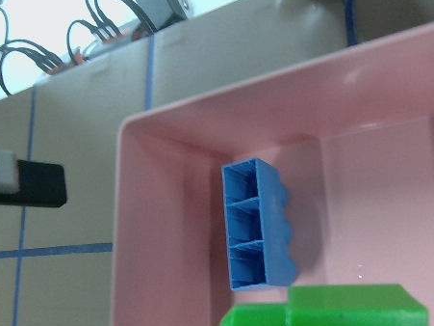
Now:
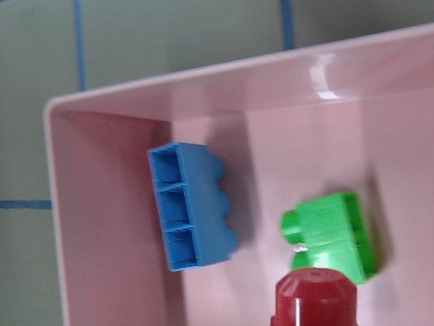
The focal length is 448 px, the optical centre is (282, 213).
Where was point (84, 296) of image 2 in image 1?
[136, 317]
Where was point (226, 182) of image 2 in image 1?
[287, 210]
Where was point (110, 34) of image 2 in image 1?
[179, 83]
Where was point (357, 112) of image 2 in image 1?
[427, 130]
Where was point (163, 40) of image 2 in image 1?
[230, 84]
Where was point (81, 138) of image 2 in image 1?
[150, 159]
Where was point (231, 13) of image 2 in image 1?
[298, 54]
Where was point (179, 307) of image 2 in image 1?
out of view
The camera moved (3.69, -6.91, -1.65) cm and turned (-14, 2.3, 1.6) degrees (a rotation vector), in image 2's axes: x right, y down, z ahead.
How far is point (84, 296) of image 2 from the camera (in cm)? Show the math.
In image 1: (136, 317)
Lens distortion: small
Without the rotation = (136, 317) rotated by (14, -2.3, -1.6) degrees = (121, 211)
Shift in y = 211 − 296 = -85 px
Pixels from centre = 211 − 213 = -2 px
Depth = (focal length × move down − pixels from centre × move ahead) ÷ shift = (448 × (-6.91) − (-2) × (-1.65)) ÷ (-85) = (-3095.68 − 3.3) ÷ (-85) = -3098.98 ÷ (-85) = 36.5 cm
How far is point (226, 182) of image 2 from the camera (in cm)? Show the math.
In image 1: (287, 210)
Lens distortion: small
Without the rotation = (287, 210) rotated by (14, -2.3, -1.6) degrees = (267, 98)
Shift in y = 98 − 182 = -84 px
Pixels from centre = 98 − 213 = -115 px
Depth = (focal length × move down − pixels from centre × move ahead) ÷ shift = (448 × (-6.91) − (-115) × (-1.65)) ÷ (-84) = (-3095.68 − 189.75) ÷ (-84) = -3285.43 ÷ (-84) = 39.1 cm
